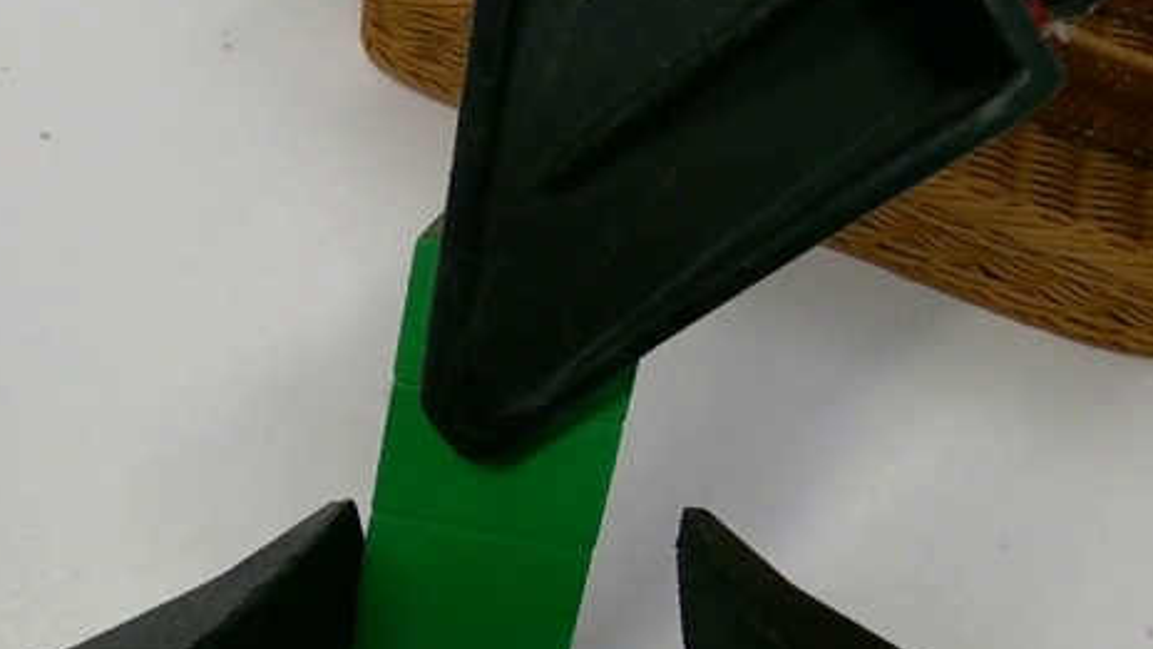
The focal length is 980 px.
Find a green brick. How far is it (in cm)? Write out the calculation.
Location: (547, 498)
Endpoints: (384, 449), (607, 490)
Apparent span = √((607 − 384)² + (490 − 449)²) = 227 px
Actual span ≈ 3.0 cm
Distance from the camera = focal length × actual span / apparent span = 980 × 3.0 / 227 = 13.0 cm
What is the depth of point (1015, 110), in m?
0.097
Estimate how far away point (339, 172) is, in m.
0.382
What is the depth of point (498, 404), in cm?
11.9
